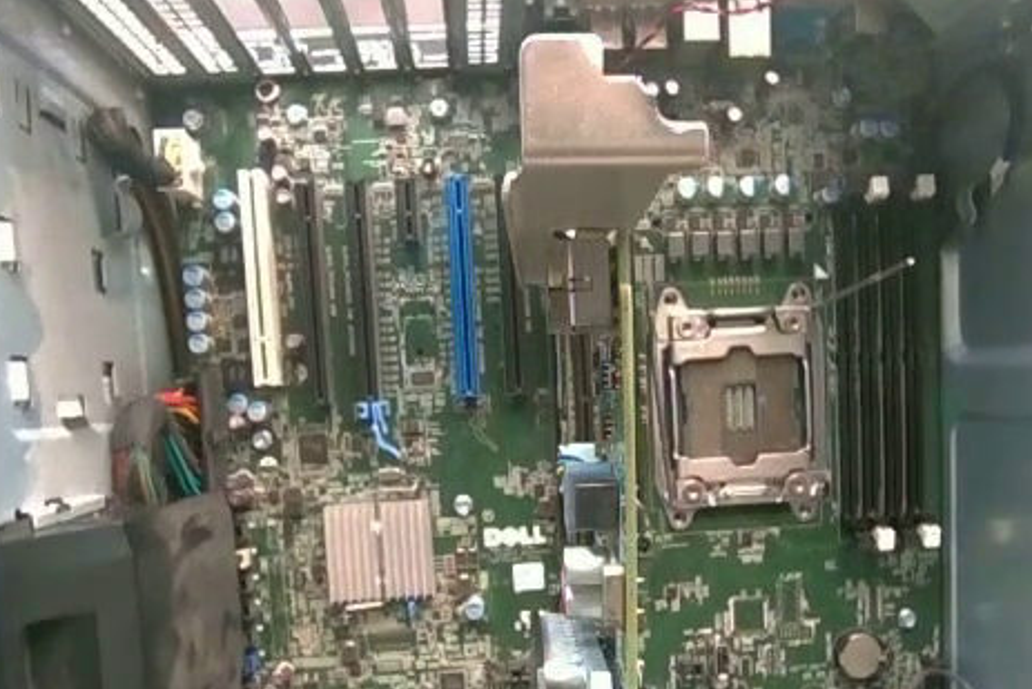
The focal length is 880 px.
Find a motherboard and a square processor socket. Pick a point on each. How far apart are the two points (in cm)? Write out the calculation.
Motherboard: at (429, 471), depth ≈ 37.4 cm
Square processor socket: at (741, 371), depth ≈ 37.6 cm
Gap across the image ≈ 14.0 cm
Depth gap = 37.6 - 37.4 = 0.2 cm
Distance = √(gap across the image² + depth gap²) = √(14.0² + 0.2²) = 14.0 cm
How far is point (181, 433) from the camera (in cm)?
33.2
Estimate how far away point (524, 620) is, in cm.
38.0
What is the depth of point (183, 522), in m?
0.296
